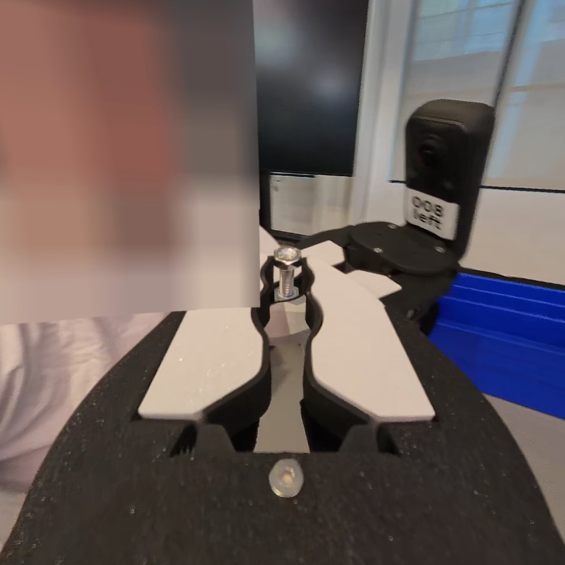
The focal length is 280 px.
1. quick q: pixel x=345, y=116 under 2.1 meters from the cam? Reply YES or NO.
YES
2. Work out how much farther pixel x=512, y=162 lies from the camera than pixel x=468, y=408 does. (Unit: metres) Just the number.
2.14
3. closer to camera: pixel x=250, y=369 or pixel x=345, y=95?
pixel x=250, y=369
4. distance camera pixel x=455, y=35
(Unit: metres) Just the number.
2.13
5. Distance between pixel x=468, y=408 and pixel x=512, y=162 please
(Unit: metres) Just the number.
2.96
